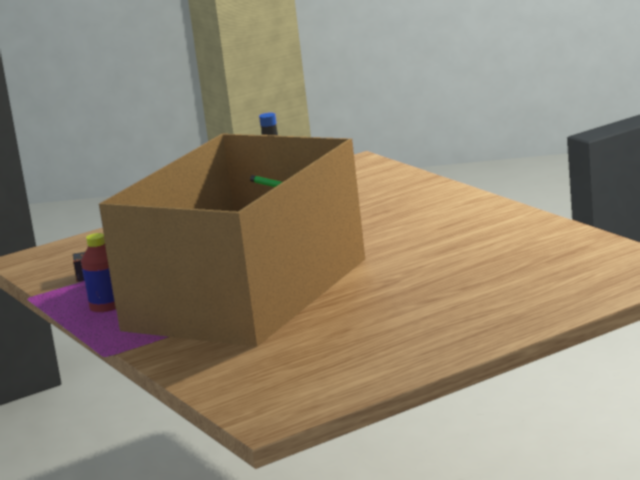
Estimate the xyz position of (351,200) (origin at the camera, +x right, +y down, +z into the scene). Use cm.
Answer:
(5.4, -6.7, 270.5)

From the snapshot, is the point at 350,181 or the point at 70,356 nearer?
the point at 350,181

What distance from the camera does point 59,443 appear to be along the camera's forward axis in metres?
3.636

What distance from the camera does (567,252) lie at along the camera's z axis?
2.688m

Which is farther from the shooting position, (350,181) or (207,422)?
(350,181)

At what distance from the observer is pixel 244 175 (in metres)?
2.820

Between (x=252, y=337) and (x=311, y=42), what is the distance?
2.844 m

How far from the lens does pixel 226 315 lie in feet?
8.082

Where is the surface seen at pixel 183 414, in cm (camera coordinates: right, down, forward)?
(-19.9, 25.4, 230.6)

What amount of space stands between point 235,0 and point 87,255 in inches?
98.65

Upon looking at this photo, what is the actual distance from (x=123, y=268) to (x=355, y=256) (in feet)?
1.398

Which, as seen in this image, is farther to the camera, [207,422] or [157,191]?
[157,191]

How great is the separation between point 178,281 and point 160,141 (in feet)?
9.455

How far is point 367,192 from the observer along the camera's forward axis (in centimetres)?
311.8

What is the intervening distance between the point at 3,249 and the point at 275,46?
1630mm

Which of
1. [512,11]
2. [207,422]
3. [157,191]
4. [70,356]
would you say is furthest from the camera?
[512,11]

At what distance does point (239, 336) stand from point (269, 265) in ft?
0.393

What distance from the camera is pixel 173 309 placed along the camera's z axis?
8.234 ft

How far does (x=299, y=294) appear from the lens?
2564 millimetres

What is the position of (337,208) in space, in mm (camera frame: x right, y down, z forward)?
(29, -53, 2661)

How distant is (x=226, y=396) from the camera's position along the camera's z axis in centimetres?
229.8

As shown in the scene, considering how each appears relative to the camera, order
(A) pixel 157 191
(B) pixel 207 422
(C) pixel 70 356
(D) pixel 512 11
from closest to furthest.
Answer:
(B) pixel 207 422
(A) pixel 157 191
(C) pixel 70 356
(D) pixel 512 11

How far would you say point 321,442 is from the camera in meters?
2.184
